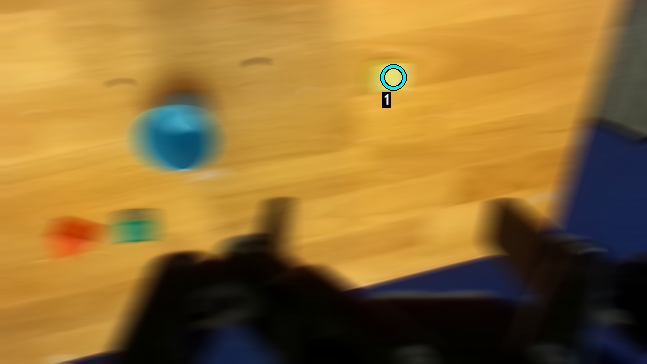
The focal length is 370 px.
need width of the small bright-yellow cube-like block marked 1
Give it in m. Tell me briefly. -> Looks like 0.042 m.
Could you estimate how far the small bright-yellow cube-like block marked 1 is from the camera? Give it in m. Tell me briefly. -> About 0.492 m.
